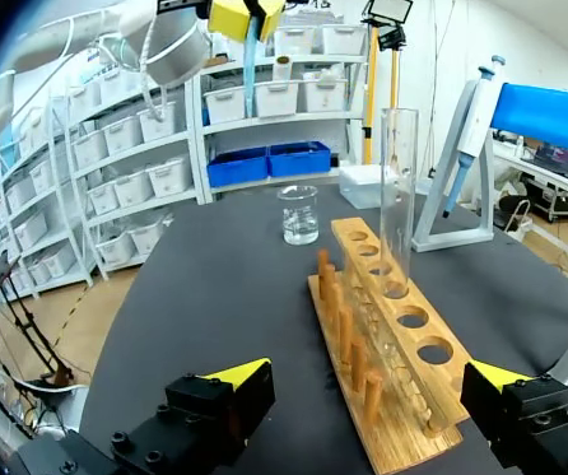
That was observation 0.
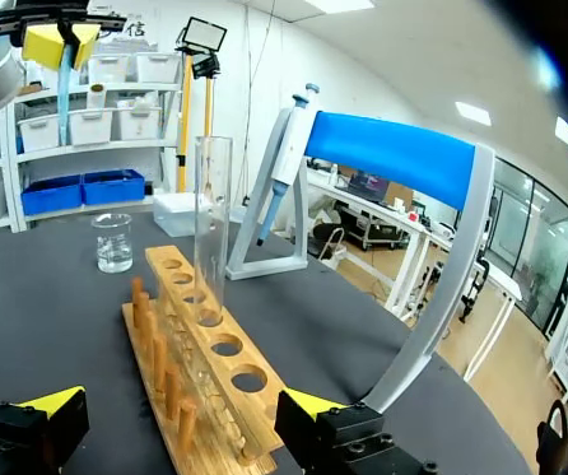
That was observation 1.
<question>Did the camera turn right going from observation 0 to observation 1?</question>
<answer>Yes.</answer>
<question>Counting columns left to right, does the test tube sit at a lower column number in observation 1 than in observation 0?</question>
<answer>Yes.</answer>
